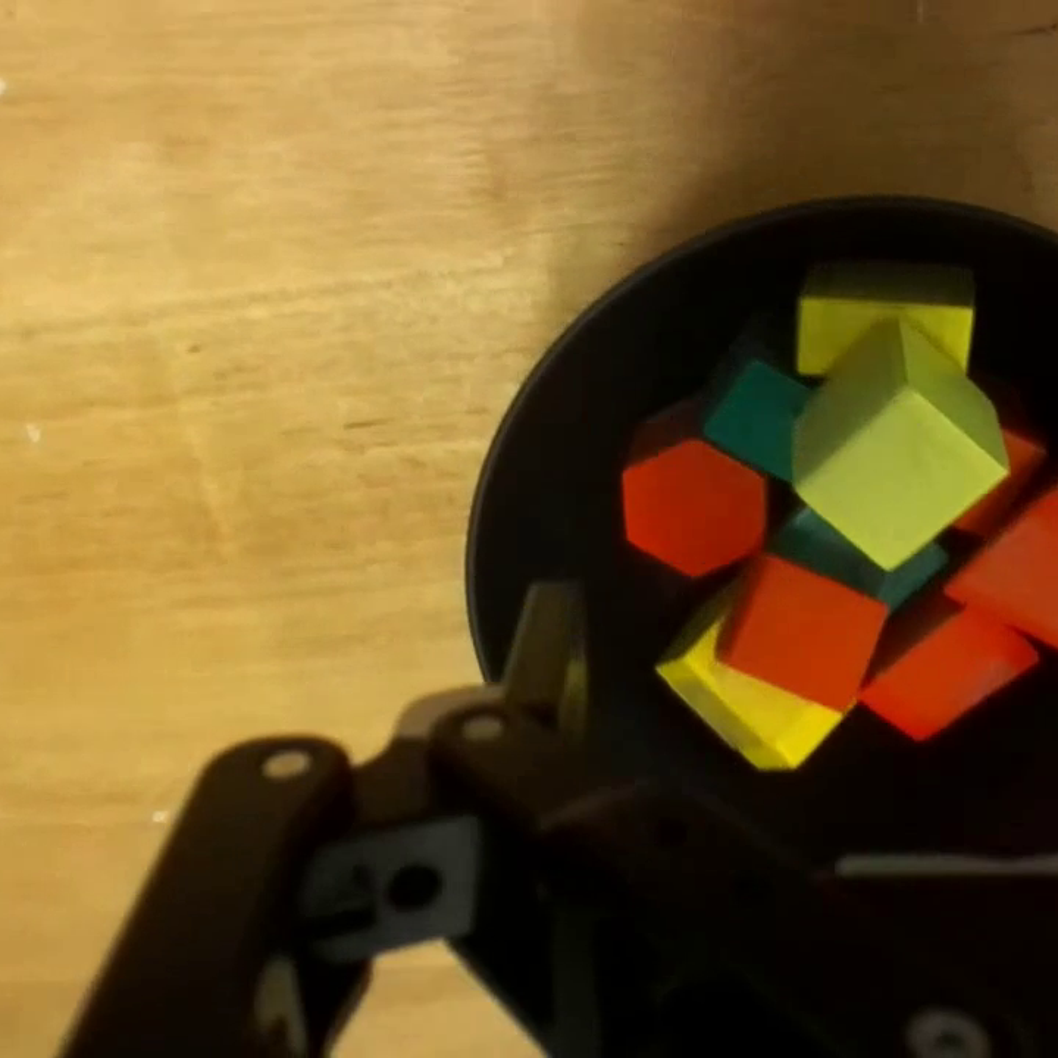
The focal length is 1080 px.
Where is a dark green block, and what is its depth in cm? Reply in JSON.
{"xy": [757, 418], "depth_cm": 24.6}
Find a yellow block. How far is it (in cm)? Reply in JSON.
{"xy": [857, 315], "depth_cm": 23.2}
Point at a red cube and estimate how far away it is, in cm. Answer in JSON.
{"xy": [807, 634], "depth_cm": 25.5}
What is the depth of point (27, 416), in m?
0.297
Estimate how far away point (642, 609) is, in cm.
29.5
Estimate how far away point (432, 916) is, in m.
0.115
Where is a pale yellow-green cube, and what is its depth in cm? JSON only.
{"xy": [898, 447], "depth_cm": 21.3}
